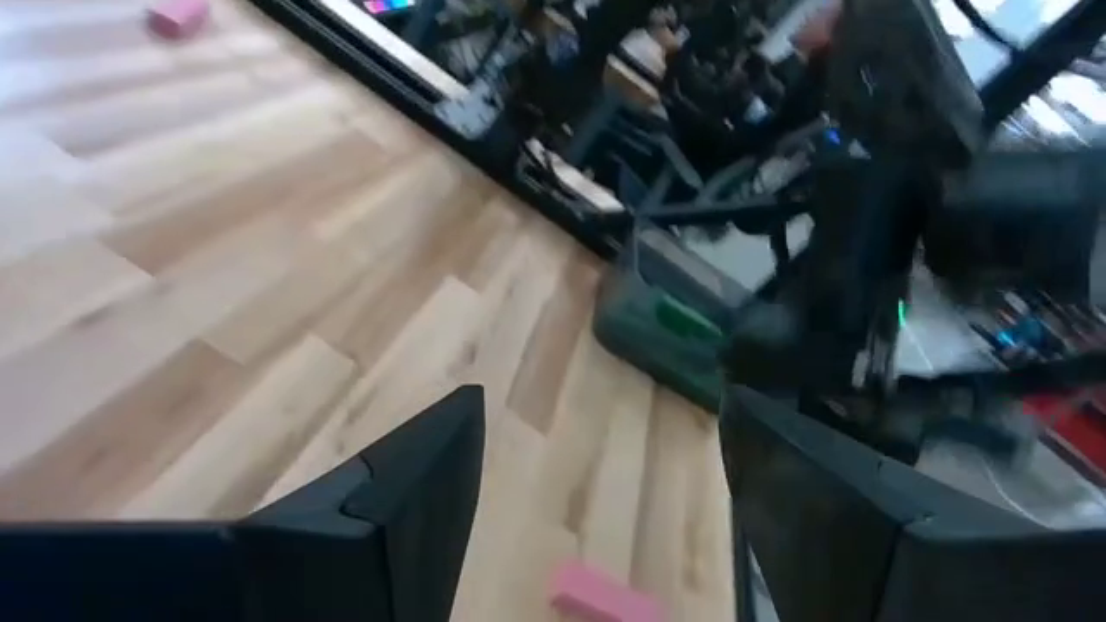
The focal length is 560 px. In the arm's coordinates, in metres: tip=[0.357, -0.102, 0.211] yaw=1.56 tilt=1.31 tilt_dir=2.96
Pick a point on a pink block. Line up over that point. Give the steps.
Pink block: pixel (590, 595)
Where the gripper would land: below the image
Error right in the image: about 0.152 m
Error up in the image: about 0.090 m
Image right, in the arm's axes = (cos(yaw), sin(yaw)) = (cos(1.56), sin(1.56)) = (0.011, 1.000)
Image up, in the arm's axes = (-sin(yaw), cos(yaw)) = (-1.000, 0.011)
Move = error right * image right + error up * image up = 0.152 * (0.011, 1.000) + 0.090 * (-1.000, 0.011) = (-0.088, 0.153) m
New position = tip + move = (0.357, -0.102) + (-0.088, 0.153) = (0.269, 0.051) m
Length of the move = sqrt((-0.088)^2 + 0.153^2) = 0.177 m
Lined up already (within 0.02 m)? 0.177 >= 0.02, so no
